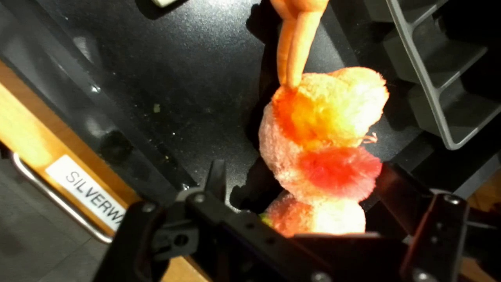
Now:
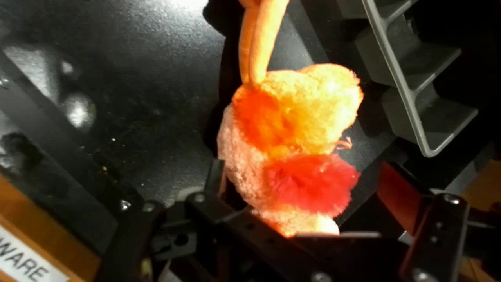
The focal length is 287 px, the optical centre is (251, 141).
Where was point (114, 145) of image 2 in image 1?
[174, 138]
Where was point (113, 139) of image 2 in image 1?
[173, 133]
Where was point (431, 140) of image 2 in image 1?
[455, 134]
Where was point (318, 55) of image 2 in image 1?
[347, 56]
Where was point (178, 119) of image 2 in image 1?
[225, 116]
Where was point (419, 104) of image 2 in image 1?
[446, 99]
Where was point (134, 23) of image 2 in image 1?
[190, 36]
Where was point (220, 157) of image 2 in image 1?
[261, 149]
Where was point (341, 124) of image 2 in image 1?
[368, 121]
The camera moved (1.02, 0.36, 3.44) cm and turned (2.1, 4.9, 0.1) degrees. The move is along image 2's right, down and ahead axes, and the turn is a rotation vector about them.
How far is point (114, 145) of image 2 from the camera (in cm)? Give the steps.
Same point in image 1: (174, 138)
Lens distortion: small
Without the rotation = (174, 138) rotated by (-2.1, -4.9, -0.1) degrees = (147, 149)
Disparity in x = 147 - 114 = 33 px
Pixels from centre = 147 - 251 = -104 px
Depth = (focal length * move right - pixels from centre * move ahead) / disparity = (287 * 1.02 - (-104) * 3.44) / 33 = (292.74 - (-357.76)) / 33 = 650.5 / 33 = 19.7 cm
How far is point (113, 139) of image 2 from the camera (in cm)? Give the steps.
Same point in image 1: (173, 133)
Lens distortion: small
Without the rotation = (173, 133) rotated by (-2.1, -4.9, -0.1) degrees = (146, 144)
Disparity in x = 146 - 113 = 33 px
Pixels from centre = 146 - 251 = -105 px
Depth = (focal length * move right - pixels from centre * move ahead) / disparity = (287 * 1.02 - (-105) * 3.44) / 33 = (292.74 - (-361.2)) / 33 = 653.94 / 33 = 19.8 cm
